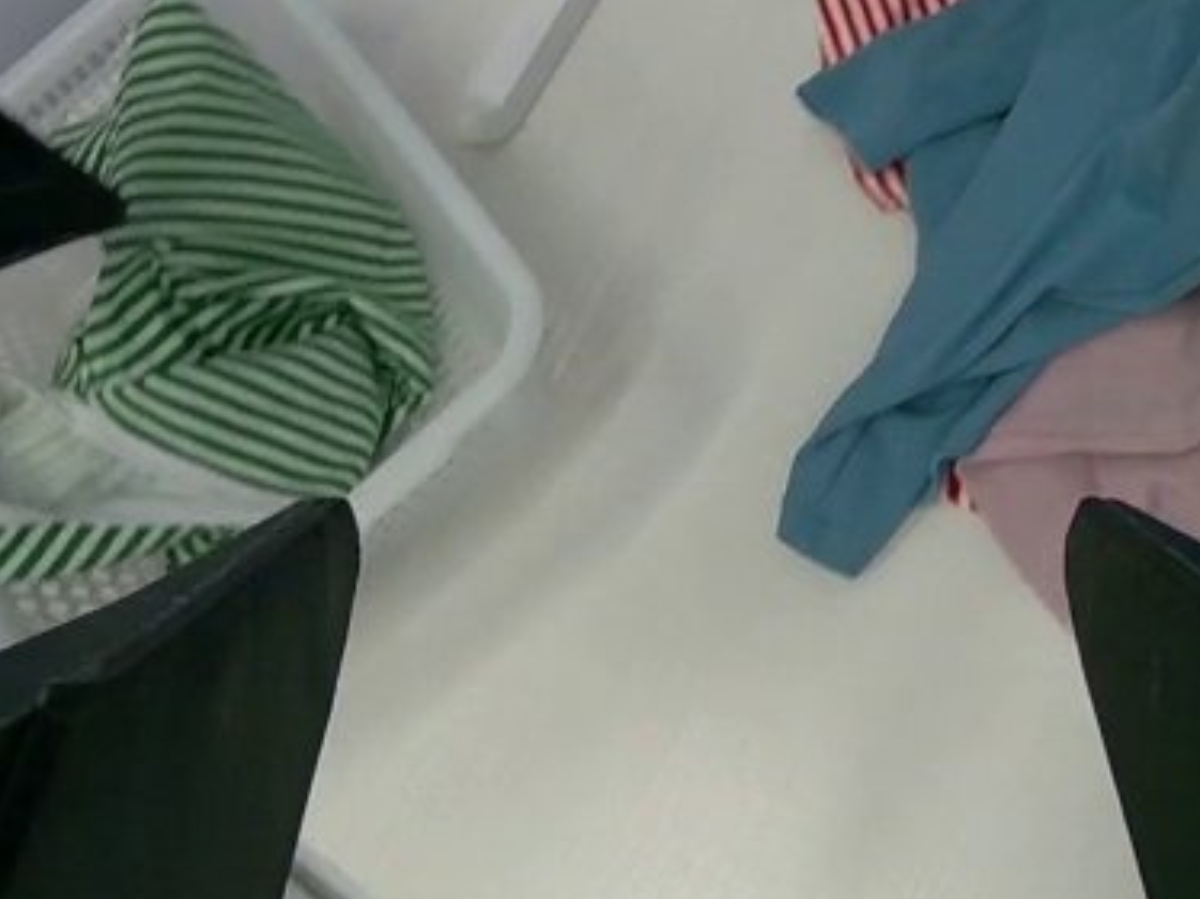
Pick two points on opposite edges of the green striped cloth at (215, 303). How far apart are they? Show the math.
True size ~ 23.8 cm
Endpoints: (22, 578), (332, 138)
Size in pixels = sqrt((332 - 22)**2 + (578 - 138)**2) = 538 px
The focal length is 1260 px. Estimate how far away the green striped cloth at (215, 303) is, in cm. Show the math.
Distance from the camera = focal length * true size / size in pixels = 1260 * 23.8 / 538 = 55.7 cm
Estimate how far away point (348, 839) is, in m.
0.53
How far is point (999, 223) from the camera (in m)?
0.50
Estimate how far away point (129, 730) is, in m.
0.09
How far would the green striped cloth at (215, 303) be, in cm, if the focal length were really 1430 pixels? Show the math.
Distance from the camera = focal length * true size / size in pixels = 1430 * 23.8 / 538 = 63.3 cm
